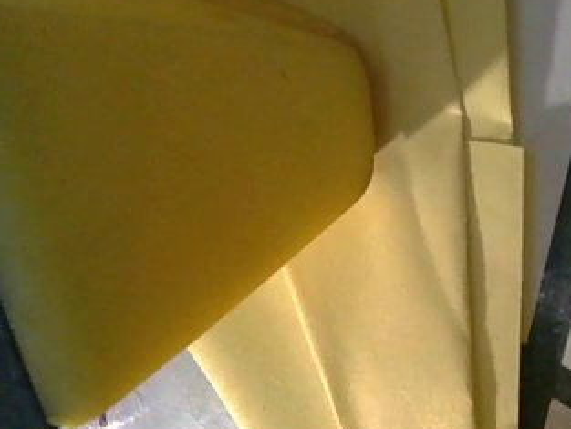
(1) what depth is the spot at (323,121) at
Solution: About 0.068 m.
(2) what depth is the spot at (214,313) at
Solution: About 0.065 m.
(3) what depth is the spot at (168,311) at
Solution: About 0.061 m.
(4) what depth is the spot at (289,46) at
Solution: About 0.065 m.
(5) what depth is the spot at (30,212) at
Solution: About 0.052 m.
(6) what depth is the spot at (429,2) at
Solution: About 0.068 m.
